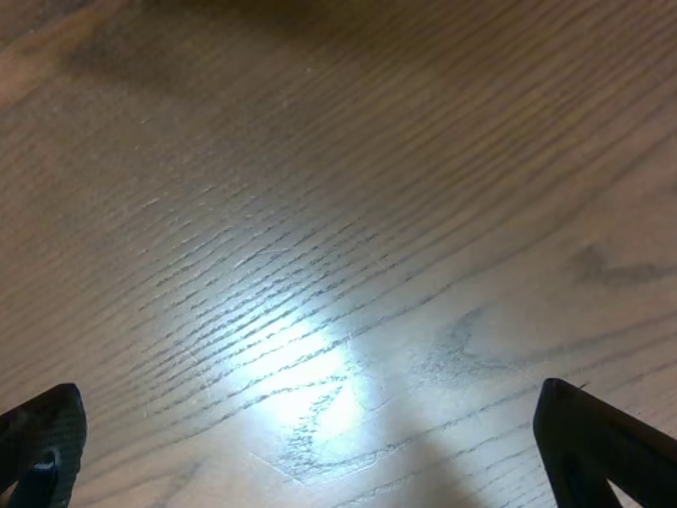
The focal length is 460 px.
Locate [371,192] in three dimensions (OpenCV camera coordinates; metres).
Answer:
(0.014, -0.026, 0.195)

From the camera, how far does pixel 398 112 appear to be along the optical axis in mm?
187

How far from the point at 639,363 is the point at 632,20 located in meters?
0.159

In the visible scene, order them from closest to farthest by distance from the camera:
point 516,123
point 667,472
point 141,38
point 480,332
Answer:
1. point 667,472
2. point 141,38
3. point 516,123
4. point 480,332

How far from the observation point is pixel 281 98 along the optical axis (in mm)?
180

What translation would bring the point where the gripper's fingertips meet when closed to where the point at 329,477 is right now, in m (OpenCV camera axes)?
(0.002, 0.082, 0.144)

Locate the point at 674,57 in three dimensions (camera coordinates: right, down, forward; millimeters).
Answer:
(136, -80, 193)

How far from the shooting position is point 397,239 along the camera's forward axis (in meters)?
0.203

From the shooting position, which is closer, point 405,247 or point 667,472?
point 667,472

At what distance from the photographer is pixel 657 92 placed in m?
0.197

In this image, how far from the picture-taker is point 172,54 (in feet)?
0.557

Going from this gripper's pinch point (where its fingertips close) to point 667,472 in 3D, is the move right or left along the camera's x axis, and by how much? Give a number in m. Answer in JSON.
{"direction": "right", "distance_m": 0.052}

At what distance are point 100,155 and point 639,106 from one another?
22.3 cm

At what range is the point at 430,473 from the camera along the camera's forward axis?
0.245 meters

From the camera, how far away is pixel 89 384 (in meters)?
0.207

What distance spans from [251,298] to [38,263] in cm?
9.3

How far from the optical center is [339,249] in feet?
0.661

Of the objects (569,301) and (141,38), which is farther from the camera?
(569,301)

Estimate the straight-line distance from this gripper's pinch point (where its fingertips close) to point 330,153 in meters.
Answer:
0.121

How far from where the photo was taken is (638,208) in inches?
8.35

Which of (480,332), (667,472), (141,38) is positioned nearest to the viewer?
(667,472)

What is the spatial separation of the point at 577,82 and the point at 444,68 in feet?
0.183

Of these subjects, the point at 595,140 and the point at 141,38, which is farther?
the point at 595,140

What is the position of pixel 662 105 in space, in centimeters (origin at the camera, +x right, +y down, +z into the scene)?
(13.5, -6.2, 19.9)

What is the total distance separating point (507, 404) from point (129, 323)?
0.618ft

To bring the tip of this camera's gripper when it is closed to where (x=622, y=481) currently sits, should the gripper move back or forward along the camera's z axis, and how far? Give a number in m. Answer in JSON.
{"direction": "back", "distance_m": 0.023}

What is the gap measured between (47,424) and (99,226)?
0.409 ft
